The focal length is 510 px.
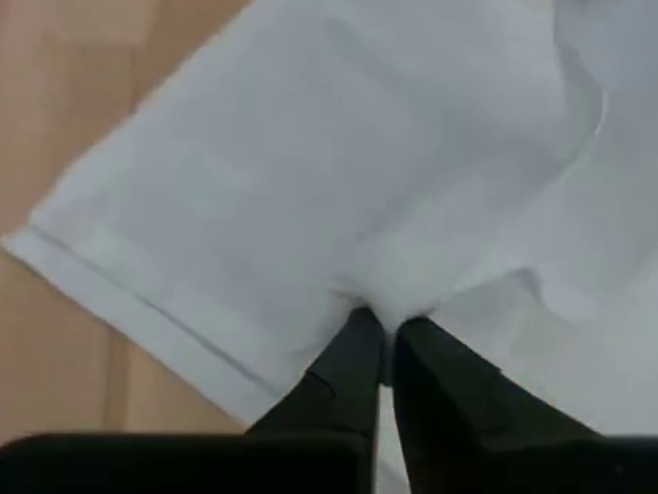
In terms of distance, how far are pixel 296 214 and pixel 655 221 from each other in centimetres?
14.0

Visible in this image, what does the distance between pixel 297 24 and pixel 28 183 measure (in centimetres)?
12.8

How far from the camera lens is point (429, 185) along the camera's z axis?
19.5 cm

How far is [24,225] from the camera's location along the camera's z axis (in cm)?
16.5

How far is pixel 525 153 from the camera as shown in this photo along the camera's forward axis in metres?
0.201

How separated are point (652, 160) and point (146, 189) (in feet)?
0.648

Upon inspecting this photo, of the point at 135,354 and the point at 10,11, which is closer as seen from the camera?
the point at 135,354

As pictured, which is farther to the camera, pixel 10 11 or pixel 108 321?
pixel 10 11

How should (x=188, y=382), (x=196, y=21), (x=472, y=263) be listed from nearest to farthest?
(x=188, y=382) < (x=472, y=263) < (x=196, y=21)

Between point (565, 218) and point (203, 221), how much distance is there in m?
0.134

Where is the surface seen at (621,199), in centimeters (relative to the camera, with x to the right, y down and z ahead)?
(11.5, -1.9, 19.7)

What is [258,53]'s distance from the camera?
0.213 metres

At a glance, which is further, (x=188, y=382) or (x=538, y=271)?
(x=538, y=271)

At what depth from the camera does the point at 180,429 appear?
147mm

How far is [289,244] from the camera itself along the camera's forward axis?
0.580 ft

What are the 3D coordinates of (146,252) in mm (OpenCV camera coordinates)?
(-61, 2, 168)

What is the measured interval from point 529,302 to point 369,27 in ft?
0.450

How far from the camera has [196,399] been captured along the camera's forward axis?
5.93 inches

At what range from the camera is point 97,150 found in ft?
0.594

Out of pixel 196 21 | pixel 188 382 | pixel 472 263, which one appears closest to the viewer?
pixel 188 382

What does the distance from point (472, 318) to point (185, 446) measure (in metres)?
0.149

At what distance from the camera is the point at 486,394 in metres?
0.067

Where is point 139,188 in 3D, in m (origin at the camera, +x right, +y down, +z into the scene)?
(-0.066, -0.021, 0.178)
